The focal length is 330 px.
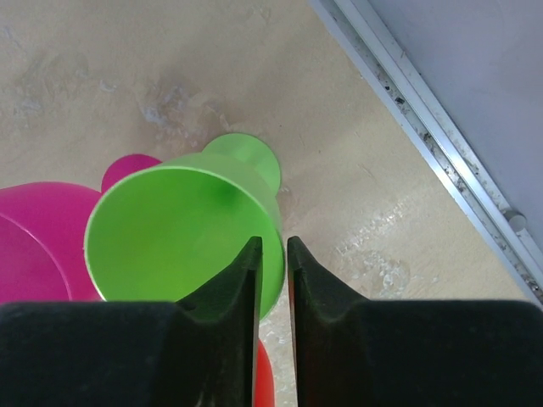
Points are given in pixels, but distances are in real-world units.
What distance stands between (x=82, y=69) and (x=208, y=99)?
10.7cm

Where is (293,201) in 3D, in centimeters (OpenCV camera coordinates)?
(1.4, -0.6, 30.0)

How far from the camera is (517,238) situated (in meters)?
0.312

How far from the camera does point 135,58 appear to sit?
0.270m

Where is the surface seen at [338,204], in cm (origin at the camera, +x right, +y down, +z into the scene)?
(5.5, -0.3, 29.9)

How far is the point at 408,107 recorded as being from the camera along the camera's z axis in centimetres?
29.0

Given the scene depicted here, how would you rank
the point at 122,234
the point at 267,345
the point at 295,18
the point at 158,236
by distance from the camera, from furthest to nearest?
the point at 267,345
the point at 295,18
the point at 158,236
the point at 122,234

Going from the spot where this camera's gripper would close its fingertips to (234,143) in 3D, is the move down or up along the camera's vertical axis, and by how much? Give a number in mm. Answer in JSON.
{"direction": "up", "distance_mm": 69}

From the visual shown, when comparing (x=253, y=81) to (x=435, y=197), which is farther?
(x=435, y=197)

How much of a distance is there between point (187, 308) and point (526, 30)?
0.207 meters

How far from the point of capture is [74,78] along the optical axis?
0.906ft

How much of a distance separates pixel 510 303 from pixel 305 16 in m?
0.274

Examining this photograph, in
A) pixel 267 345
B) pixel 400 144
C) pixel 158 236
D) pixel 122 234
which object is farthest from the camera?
pixel 267 345

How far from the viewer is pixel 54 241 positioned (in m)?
0.143

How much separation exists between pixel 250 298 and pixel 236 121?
21.6cm

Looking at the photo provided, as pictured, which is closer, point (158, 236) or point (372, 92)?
point (158, 236)

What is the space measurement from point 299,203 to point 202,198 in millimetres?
124

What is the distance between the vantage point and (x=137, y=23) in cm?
26.3

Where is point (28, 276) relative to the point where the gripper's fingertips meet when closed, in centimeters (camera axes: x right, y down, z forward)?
(-13.0, 2.0, 2.3)

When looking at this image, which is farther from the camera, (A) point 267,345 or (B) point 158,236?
(A) point 267,345

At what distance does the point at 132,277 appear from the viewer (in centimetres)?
15.1

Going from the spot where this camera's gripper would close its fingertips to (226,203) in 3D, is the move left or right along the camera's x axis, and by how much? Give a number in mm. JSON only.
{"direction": "left", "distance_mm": 30}

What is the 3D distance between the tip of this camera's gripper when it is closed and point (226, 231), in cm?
5.4

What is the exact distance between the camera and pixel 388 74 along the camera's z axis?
28.0cm

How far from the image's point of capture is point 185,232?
182mm

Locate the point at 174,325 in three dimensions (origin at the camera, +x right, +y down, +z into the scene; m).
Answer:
(-0.011, 0.013, 0.036)

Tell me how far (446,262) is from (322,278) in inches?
10.32
